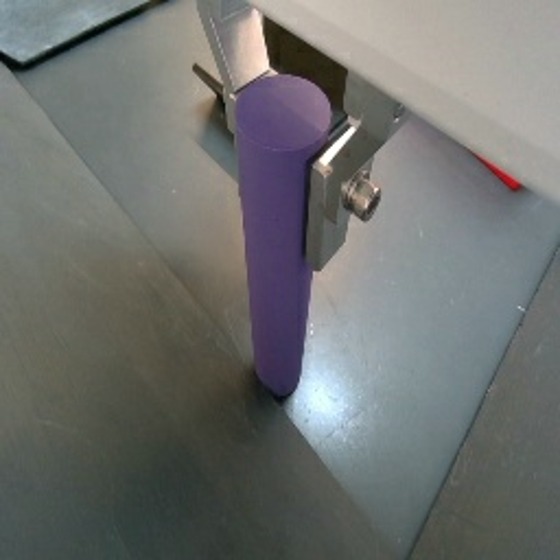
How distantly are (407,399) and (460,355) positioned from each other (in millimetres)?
51

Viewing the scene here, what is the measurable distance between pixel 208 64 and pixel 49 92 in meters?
0.173

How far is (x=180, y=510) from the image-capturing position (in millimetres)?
128

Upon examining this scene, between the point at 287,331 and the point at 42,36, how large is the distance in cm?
40.8

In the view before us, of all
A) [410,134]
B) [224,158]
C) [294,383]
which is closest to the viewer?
[294,383]

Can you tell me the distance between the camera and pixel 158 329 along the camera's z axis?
19.6 centimetres

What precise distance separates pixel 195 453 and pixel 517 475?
0.548 feet

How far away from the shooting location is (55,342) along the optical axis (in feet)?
0.489

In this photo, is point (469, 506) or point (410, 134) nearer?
point (469, 506)

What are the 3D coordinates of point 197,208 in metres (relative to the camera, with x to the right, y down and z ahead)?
(-0.066, -0.046, 0.298)

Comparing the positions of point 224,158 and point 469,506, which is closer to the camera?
point 469,506

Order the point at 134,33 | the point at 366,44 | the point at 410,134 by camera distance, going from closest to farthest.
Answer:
the point at 366,44, the point at 410,134, the point at 134,33

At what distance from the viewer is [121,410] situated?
0.144 meters

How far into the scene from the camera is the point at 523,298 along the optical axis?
26.8 centimetres

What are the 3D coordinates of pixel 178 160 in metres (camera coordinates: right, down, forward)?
(-0.091, -0.085, 0.324)

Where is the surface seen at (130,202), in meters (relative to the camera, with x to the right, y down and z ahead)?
(-0.126, -0.051, 0.299)

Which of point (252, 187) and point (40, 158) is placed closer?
point (252, 187)

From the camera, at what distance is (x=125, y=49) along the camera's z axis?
403 millimetres

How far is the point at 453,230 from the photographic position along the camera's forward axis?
11.64 inches

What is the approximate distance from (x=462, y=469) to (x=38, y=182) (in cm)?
30.8

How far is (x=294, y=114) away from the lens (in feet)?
0.391

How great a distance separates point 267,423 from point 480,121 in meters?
0.162

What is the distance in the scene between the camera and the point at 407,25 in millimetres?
67
